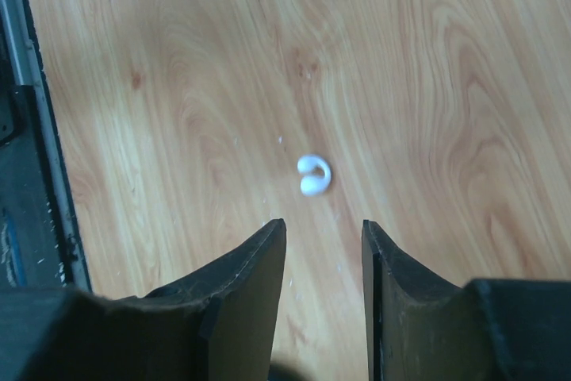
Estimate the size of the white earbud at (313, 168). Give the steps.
Actual span ≈ 2.9 cm
Edge pixels: (311, 154), (318, 194)
Apparent span = sqrt((318 - 311)^2 + (194 - 154)^2) = 41 px
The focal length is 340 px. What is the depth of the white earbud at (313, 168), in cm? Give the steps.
Distance = focal length * actual span / apparent span = 340 * 2.9 / 41 = 24.0 cm
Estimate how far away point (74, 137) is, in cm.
33.7
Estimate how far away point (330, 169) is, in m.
0.243
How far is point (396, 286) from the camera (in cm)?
7.5
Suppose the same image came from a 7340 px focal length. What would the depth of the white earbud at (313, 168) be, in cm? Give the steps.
Distance = focal length * actual span / apparent span = 7340 * 2.9 / 41 = 519.2 cm
